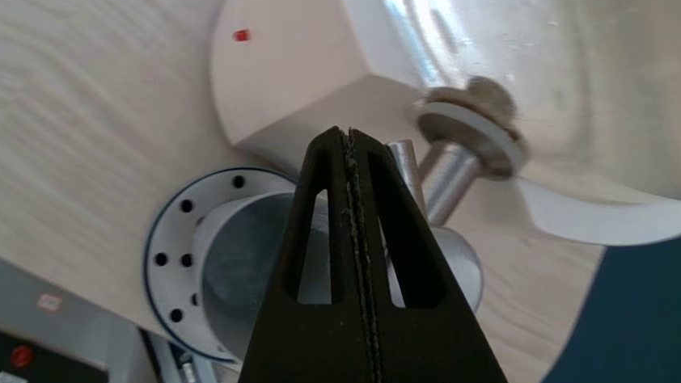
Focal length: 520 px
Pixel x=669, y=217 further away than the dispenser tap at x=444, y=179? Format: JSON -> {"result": true}
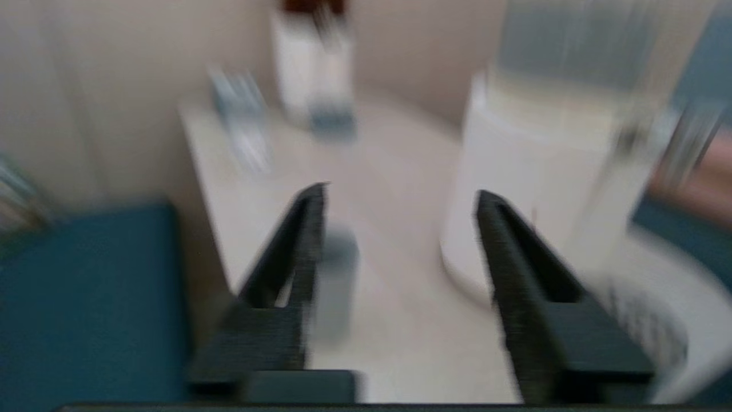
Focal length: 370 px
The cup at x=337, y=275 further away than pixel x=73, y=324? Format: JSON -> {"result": false}
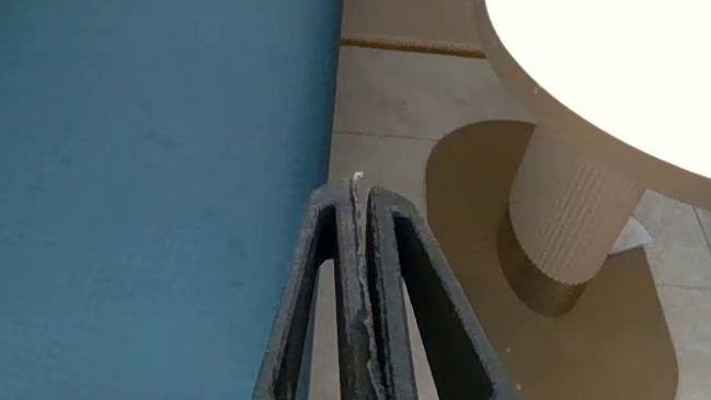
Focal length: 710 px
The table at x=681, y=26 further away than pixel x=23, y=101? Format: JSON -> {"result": false}
